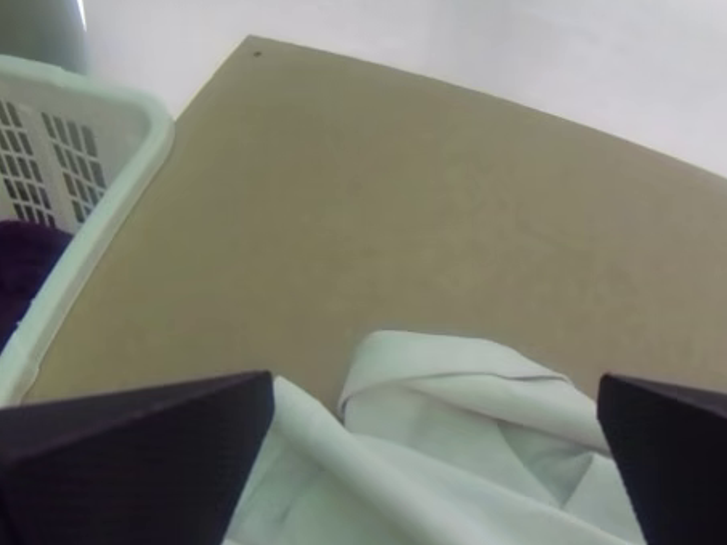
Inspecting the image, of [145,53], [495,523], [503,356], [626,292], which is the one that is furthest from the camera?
[145,53]

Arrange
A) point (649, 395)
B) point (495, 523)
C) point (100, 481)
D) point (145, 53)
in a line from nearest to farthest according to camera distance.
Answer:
1. point (100, 481)
2. point (649, 395)
3. point (495, 523)
4. point (145, 53)

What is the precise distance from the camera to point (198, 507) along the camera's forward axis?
3.21 inches

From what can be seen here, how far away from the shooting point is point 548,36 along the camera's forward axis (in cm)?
50.8

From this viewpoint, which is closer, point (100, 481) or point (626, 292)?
point (100, 481)

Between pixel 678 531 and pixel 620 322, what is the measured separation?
295mm

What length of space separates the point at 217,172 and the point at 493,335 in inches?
8.84

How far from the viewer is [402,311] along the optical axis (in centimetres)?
33.6

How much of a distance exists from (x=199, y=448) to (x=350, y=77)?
42.2 centimetres

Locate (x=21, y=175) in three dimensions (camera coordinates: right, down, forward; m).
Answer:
(-0.398, -0.105, 0.544)

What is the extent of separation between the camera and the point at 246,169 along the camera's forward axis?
39.3 cm

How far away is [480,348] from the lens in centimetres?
29.2

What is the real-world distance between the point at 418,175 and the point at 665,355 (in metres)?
0.217

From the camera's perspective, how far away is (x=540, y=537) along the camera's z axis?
23.3 cm

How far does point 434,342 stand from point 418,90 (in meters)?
0.252

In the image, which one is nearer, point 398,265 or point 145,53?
point 398,265

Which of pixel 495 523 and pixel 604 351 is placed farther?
pixel 604 351

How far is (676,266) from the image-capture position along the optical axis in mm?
368

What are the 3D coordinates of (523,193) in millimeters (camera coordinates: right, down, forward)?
(118, -59, 396)

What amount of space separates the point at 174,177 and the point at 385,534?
11.11 inches

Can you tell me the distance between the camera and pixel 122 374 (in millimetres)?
302

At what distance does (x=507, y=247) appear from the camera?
36.8 centimetres

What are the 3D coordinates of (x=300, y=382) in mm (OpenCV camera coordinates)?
(-36, 62, 308)
